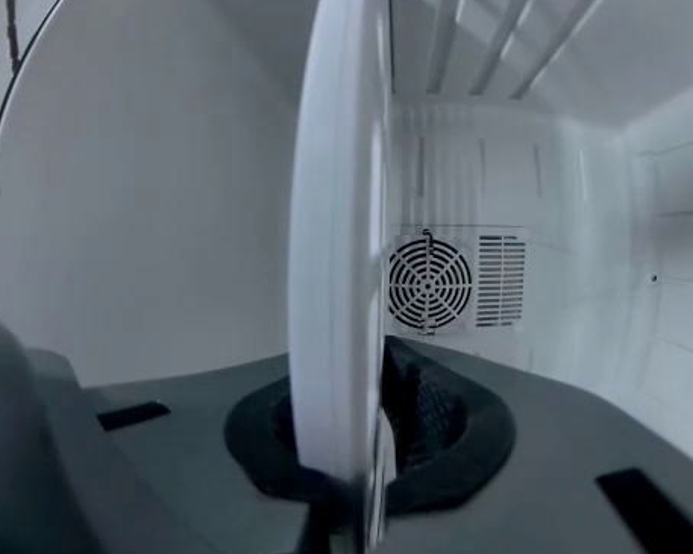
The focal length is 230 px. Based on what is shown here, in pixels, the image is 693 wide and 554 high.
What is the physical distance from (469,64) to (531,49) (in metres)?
0.048

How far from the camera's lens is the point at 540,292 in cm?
18.8

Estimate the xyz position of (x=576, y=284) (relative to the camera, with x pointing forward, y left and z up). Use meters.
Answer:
(0.178, -0.245, -0.021)

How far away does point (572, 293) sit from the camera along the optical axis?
0.595 feet

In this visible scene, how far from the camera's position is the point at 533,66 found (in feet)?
0.297

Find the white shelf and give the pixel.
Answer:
[343, 225]

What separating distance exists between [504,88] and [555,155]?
9.4cm

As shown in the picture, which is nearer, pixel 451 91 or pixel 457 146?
pixel 451 91

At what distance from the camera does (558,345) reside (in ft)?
0.640

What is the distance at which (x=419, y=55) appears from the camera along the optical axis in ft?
0.353

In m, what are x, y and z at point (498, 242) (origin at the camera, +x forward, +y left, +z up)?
(0.185, -0.141, 0.028)

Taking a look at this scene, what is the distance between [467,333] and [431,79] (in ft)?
0.764

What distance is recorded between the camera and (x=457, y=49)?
0.096 meters

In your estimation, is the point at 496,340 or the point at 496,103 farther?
the point at 496,340

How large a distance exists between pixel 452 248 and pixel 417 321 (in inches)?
2.97

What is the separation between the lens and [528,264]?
185 millimetres

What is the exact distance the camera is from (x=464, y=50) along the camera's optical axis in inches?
3.76
